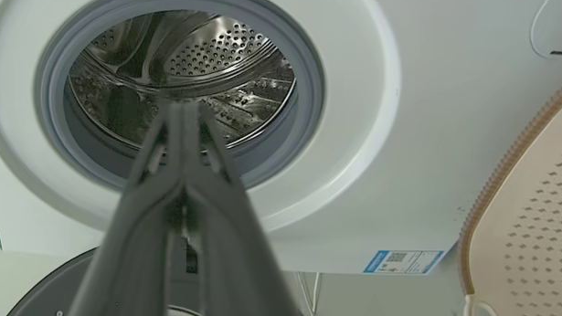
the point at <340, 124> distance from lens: 58.6 cm
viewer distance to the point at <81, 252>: 67.2 cm
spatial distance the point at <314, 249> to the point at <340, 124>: 25.2 cm
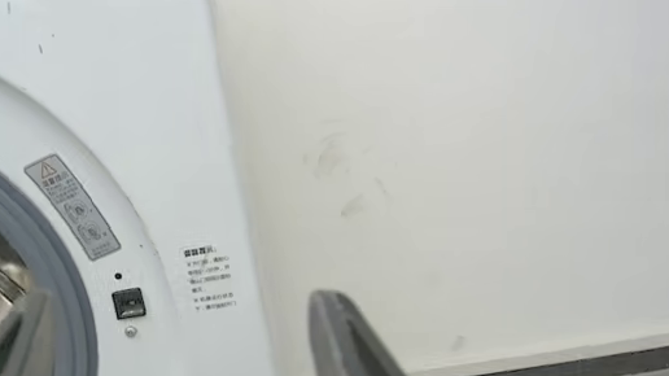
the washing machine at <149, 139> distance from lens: 41.2 cm
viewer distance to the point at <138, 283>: 44.7 cm
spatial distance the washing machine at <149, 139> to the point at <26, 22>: 10.8 cm
